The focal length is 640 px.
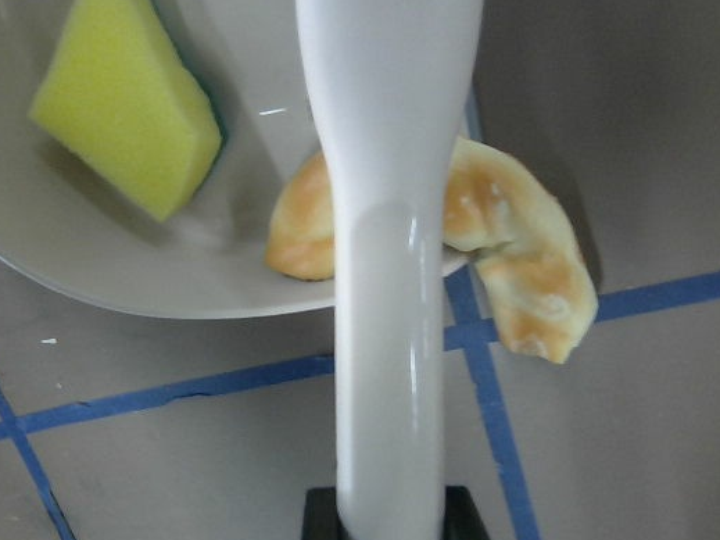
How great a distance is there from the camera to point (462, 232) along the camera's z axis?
20.1 cm

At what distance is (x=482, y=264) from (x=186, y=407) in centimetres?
15.5

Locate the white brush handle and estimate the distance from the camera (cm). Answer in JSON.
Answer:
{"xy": [386, 170], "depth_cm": 12.0}

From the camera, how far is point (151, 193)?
0.757 ft

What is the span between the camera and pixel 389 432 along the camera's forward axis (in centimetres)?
12.6

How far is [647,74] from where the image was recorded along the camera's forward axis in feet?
0.675

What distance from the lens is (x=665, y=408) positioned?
238 mm

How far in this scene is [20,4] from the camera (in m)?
0.246

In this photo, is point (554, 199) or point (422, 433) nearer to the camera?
point (422, 433)

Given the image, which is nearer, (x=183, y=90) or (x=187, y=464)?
(x=183, y=90)

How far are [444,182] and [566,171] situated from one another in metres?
0.109

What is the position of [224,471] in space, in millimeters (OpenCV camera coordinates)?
(-64, 94, 297)

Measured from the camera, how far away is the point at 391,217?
0.122 m

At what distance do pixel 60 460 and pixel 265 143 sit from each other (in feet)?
0.667

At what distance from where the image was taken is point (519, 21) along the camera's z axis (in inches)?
8.24

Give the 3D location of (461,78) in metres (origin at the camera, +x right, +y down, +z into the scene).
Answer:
(0.019, -0.035, 0.122)

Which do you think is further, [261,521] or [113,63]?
[261,521]

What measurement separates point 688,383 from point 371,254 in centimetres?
16.5
